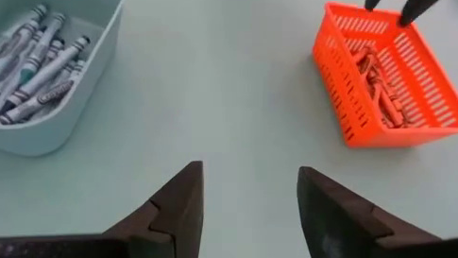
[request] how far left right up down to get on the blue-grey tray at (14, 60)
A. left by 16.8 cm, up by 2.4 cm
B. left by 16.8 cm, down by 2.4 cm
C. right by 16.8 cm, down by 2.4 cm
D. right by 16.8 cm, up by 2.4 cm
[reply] A. left by 16.8 cm, up by 2.4 cm
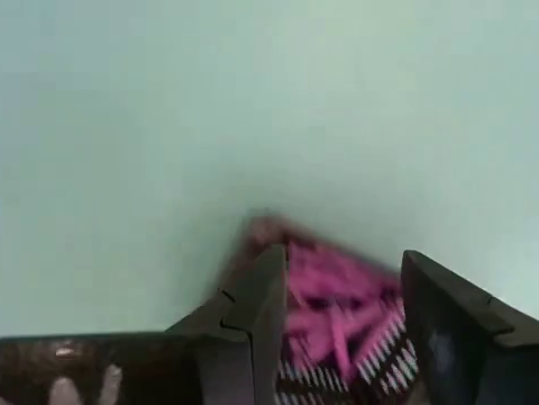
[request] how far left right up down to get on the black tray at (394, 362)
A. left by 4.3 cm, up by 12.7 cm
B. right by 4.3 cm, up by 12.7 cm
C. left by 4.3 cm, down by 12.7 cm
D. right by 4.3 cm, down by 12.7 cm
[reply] D. right by 4.3 cm, down by 12.7 cm
